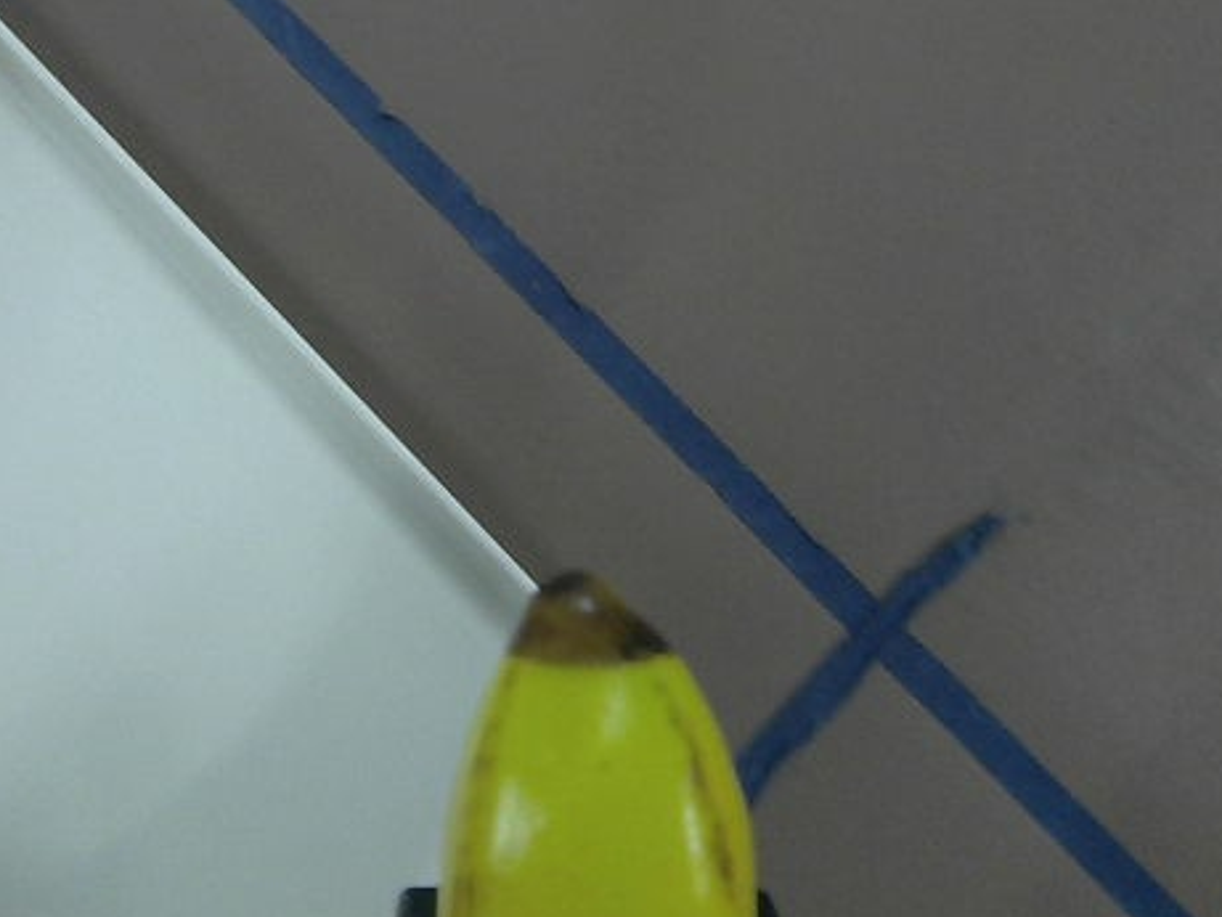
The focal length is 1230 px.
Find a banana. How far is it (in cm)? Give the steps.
Location: (595, 809)
Edge pixels: (467, 751), (727, 751)
Span in the image = 727 - 467 = 260 px
Real span ≈ 3.0 cm
Distance = focal length * real span / span in the image = 1230 * 3.0 / 260 = 14.2 cm
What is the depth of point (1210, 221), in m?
0.302
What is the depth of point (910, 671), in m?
0.278
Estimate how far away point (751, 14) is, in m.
0.313
